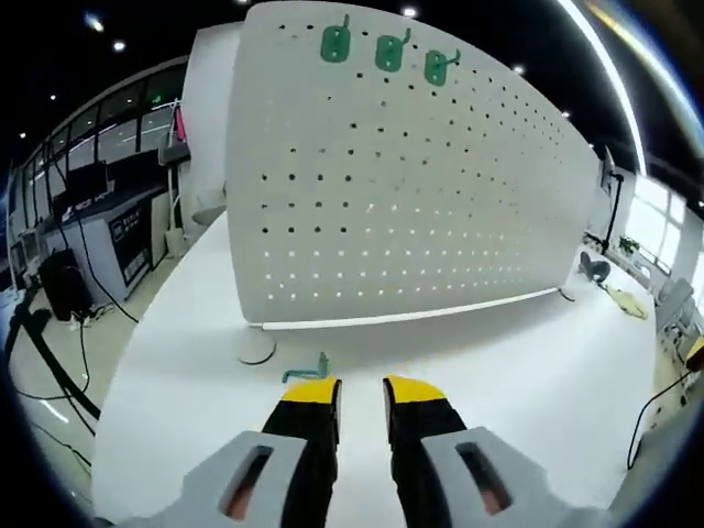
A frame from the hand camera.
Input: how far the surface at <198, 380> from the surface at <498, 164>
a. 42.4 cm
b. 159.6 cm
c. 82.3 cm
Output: a. 42.4 cm
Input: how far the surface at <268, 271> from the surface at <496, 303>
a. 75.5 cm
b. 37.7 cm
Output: b. 37.7 cm
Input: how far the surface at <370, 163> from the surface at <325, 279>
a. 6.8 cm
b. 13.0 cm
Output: b. 13.0 cm
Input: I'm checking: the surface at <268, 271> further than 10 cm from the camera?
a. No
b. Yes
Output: b. Yes
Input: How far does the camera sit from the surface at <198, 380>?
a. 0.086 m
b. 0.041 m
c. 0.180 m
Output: c. 0.180 m
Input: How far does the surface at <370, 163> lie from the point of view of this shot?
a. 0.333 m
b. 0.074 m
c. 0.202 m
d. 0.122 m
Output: c. 0.202 m
